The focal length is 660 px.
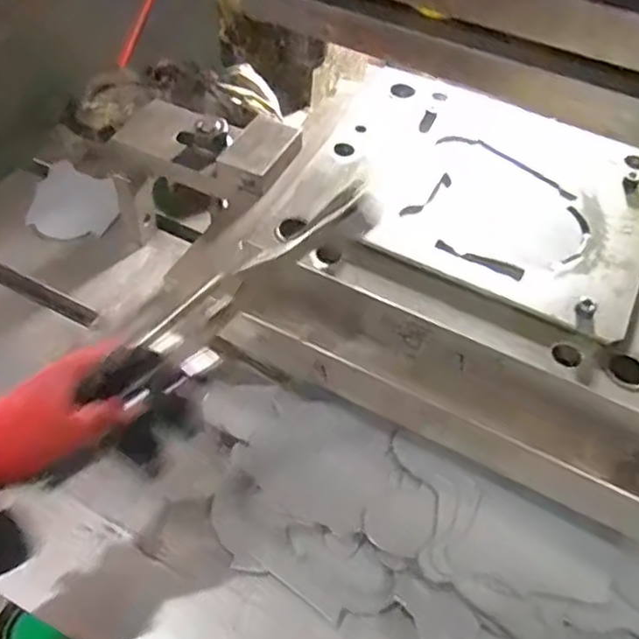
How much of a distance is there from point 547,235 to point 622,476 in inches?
7.46

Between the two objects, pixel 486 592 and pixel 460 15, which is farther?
pixel 486 592

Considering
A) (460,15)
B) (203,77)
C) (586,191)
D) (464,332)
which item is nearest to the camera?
(460,15)

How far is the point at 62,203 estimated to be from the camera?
79.5 centimetres

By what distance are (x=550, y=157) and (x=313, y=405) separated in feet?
0.991

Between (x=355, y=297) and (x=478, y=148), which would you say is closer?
(x=355, y=297)

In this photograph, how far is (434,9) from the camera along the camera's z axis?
0.348 metres

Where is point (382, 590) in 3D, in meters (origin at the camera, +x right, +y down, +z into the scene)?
(0.049, 0.213, 0.528)

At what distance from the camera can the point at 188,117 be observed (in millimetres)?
683

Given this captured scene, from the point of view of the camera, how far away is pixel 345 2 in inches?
14.27

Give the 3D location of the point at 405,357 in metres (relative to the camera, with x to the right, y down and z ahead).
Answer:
(0.065, 0.029, 0.508)

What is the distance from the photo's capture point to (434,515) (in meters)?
0.522

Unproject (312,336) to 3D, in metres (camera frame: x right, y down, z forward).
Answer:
(-0.006, 0.013, 0.525)

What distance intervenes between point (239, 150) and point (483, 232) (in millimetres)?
248

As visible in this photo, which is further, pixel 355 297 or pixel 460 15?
pixel 355 297

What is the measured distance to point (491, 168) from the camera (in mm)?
589

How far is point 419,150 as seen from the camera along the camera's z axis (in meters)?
0.594

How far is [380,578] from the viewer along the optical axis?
530mm

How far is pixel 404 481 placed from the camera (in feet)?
1.780

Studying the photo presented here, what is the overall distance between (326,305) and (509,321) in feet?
0.440

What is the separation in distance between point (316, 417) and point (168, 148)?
30.7 cm

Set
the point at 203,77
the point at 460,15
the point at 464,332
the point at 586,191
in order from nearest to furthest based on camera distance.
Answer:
the point at 460,15
the point at 464,332
the point at 586,191
the point at 203,77

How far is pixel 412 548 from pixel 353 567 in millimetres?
56
